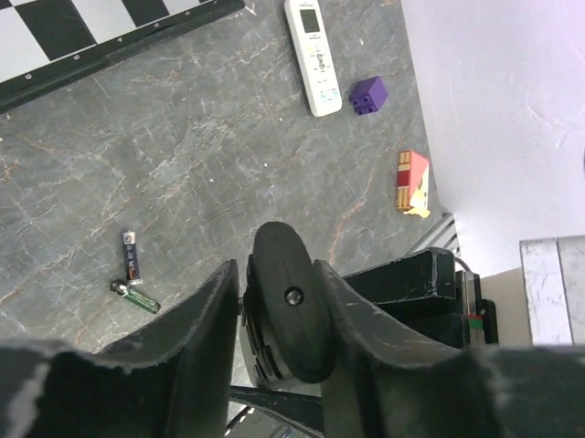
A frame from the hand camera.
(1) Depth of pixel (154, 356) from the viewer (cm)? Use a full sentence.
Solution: In this image, the depth of pixel (154, 356) is roughly 6.7 centimeters.
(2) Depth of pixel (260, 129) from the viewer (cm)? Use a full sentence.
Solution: In this image, the depth of pixel (260, 129) is roughly 41.3 centimeters.
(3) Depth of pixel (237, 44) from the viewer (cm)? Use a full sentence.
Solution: In this image, the depth of pixel (237, 44) is roughly 39.1 centimeters.
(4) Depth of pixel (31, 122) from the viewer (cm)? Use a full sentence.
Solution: In this image, the depth of pixel (31, 122) is roughly 26.0 centimeters.
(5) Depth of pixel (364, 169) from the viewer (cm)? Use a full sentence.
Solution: In this image, the depth of pixel (364, 169) is roughly 55.3 centimeters.
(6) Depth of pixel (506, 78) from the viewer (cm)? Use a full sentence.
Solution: In this image, the depth of pixel (506, 78) is roughly 62.8 centimeters.
